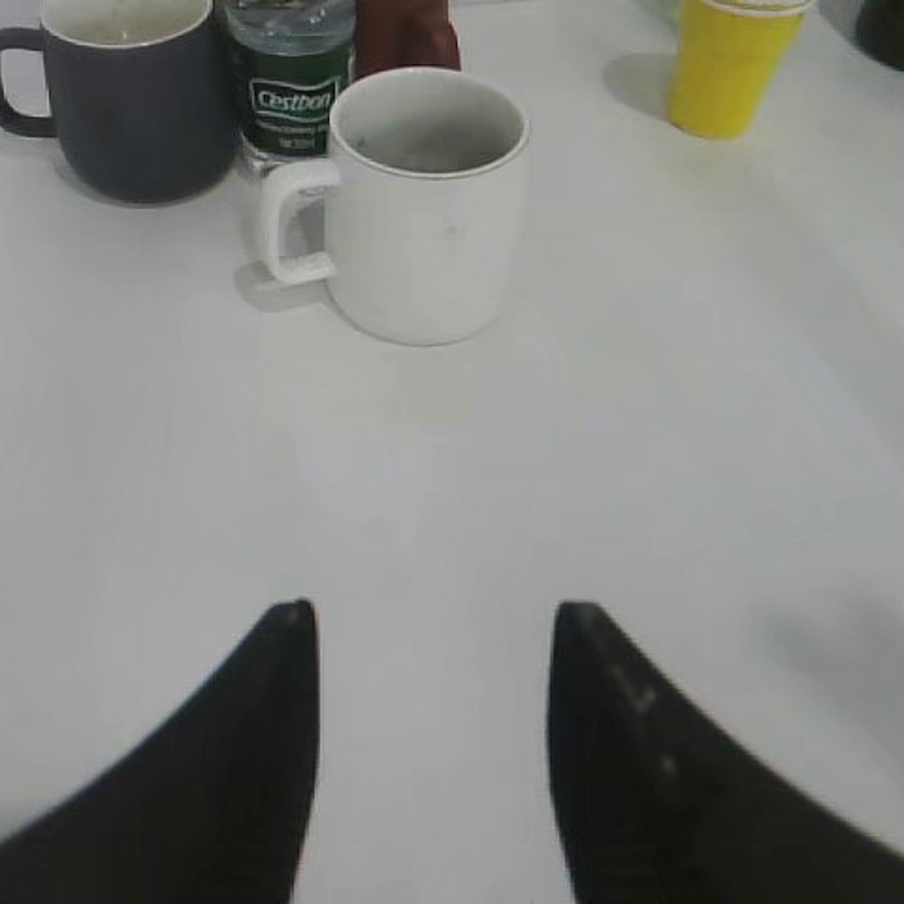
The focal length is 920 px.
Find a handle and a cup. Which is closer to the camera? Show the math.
Handle: pixel (12, 38), depth ≈ 44.2 cm
Cup: pixel (422, 179), depth ≈ 35.1 cm
Depths: 35.1 < 44.2
Closer: cup
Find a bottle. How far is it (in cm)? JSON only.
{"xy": [289, 46], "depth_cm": 41.9}
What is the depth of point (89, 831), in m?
0.069
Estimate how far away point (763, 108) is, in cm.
55.0
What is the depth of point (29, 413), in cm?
37.4
